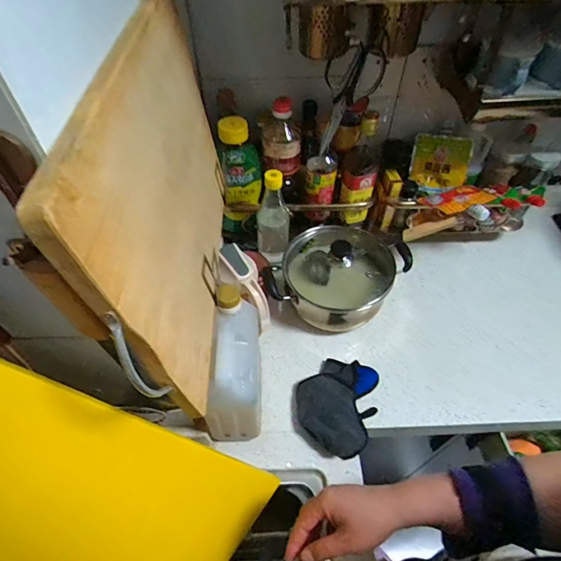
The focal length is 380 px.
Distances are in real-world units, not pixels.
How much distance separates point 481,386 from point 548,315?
0.260m

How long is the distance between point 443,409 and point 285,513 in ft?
1.044

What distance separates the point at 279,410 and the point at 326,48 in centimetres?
57.8

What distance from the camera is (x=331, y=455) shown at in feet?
1.991

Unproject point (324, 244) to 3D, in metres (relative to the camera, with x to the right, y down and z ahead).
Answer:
(0.091, -0.075, 0.778)

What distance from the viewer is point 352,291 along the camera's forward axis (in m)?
0.761

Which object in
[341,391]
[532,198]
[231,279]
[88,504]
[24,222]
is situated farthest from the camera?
[532,198]

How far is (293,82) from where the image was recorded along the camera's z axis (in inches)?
27.94

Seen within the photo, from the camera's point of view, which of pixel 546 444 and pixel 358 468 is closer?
pixel 358 468

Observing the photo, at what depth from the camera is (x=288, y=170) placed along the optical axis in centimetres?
74.7

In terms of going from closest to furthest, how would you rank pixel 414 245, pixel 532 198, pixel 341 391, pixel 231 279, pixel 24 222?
pixel 24 222, pixel 231 279, pixel 341 391, pixel 532 198, pixel 414 245

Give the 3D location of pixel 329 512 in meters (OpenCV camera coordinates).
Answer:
(0.055, 0.260, 0.423)

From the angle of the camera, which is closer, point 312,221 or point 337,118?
point 337,118

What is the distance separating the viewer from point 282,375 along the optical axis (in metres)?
0.698

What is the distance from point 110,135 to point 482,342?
2.452 ft

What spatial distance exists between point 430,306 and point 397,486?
457mm

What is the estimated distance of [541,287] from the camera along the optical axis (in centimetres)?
83.0

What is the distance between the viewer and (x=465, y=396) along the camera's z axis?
672 mm

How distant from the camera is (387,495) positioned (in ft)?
1.380

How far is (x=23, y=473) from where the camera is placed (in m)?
0.346

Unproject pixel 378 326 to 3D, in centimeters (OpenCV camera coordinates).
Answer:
(19.5, 9.3, 75.3)

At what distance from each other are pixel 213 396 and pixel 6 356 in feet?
0.743
